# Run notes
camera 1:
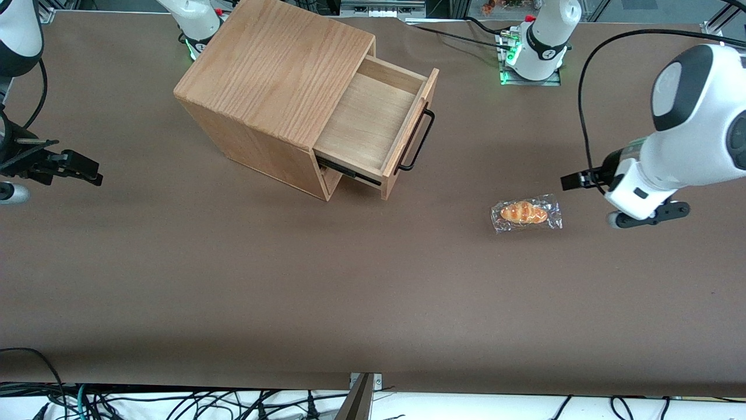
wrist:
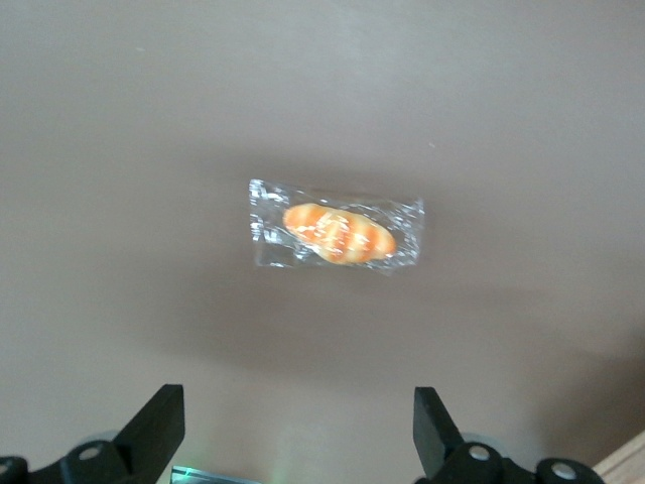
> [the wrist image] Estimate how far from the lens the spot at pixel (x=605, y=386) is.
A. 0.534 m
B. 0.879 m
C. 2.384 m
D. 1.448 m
A. 0.534 m
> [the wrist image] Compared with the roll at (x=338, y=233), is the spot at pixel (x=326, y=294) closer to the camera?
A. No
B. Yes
A. No
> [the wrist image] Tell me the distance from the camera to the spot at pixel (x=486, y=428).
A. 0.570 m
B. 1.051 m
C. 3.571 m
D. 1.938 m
A. 0.570 m
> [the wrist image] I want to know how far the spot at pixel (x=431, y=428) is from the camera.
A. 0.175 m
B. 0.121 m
B. 0.121 m
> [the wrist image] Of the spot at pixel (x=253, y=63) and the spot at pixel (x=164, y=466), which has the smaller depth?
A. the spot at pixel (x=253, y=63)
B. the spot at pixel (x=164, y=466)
B. the spot at pixel (x=164, y=466)
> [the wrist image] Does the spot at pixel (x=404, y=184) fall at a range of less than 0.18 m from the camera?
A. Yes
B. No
B. No
